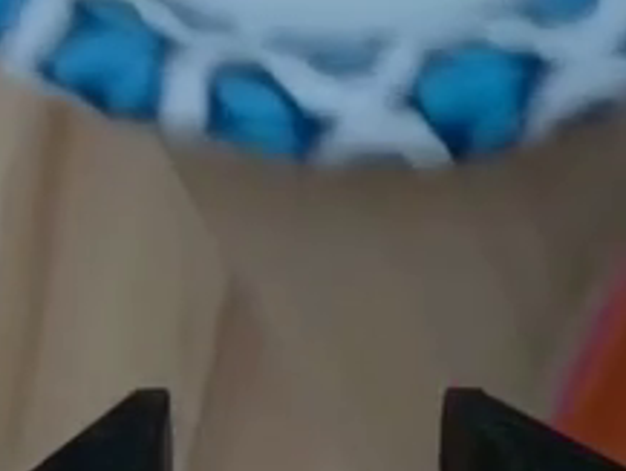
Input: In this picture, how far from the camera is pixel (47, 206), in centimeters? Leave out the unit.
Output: 35.4
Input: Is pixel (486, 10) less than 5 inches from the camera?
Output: No
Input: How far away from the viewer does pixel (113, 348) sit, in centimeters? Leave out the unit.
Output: 34.9
